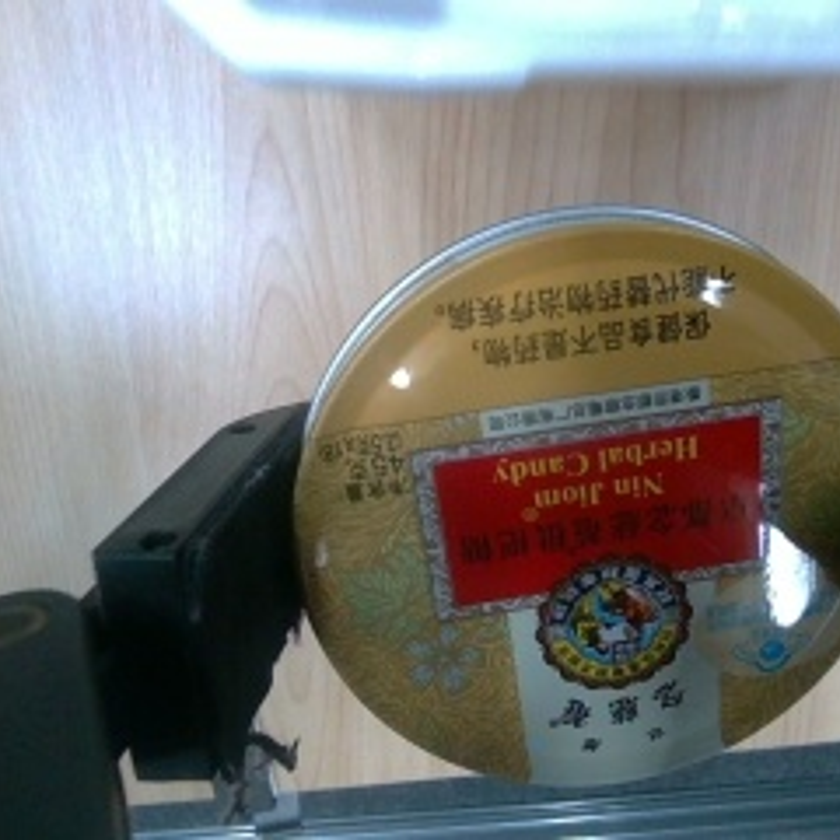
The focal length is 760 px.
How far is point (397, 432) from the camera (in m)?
0.076
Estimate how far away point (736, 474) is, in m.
0.080
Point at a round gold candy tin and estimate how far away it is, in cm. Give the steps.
Pixel: (600, 488)
Edges: (596, 208), (596, 782)
Apparent span = 782 - 208 = 574 px
Physical span ~ 6.5 cm
Depth = focal length * physical span / apparent span = 760 * 6.5 / 574 = 8.6 cm
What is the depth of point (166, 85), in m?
0.216
